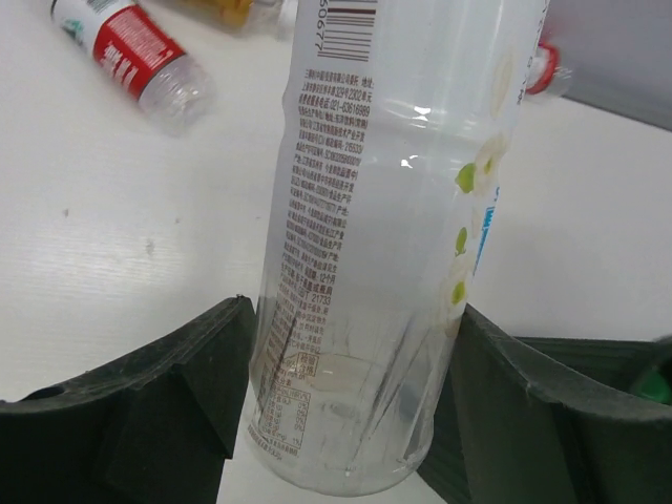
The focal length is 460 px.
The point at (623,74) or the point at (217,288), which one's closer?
The point at (217,288)
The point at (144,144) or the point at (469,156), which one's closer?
The point at (469,156)
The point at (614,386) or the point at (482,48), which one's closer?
The point at (482,48)
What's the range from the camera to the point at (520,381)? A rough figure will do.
8 cm
